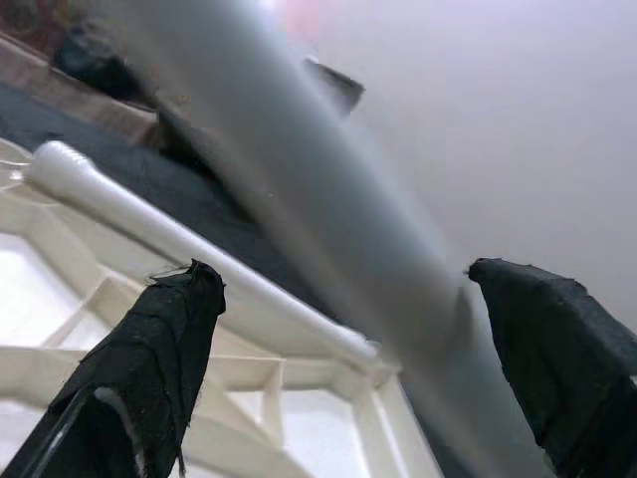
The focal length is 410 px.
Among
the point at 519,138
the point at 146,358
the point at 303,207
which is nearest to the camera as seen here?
the point at 146,358

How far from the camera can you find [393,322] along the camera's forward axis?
0.094 meters

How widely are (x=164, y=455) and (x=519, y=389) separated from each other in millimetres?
68

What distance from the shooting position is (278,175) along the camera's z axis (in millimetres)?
83

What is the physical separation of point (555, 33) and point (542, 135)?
20.5cm

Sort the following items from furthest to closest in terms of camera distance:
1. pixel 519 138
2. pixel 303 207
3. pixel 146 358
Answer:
pixel 519 138 → pixel 303 207 → pixel 146 358

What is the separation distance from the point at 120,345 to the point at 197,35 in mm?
58

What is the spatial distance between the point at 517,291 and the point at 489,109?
2.782 ft

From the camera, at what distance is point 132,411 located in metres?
0.061

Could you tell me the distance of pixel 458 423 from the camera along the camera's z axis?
0.321 feet

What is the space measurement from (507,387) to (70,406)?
0.089 m

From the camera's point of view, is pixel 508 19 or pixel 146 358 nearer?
pixel 146 358

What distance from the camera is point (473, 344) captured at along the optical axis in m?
0.096

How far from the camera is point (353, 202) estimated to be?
87 mm

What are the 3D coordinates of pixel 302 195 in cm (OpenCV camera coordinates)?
(-0.3, -0.8, 8.4)

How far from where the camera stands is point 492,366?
96 mm

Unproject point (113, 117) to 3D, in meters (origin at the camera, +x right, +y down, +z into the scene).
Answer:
(-0.532, -0.308, 1.060)

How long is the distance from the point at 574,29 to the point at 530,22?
3.26 inches

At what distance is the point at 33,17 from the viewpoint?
3.024ft

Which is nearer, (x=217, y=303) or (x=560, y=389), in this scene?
(x=560, y=389)

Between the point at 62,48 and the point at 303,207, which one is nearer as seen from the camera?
the point at 303,207

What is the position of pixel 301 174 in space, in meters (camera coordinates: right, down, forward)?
(-0.004, -0.012, 0.084)

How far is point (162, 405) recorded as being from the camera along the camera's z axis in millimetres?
67
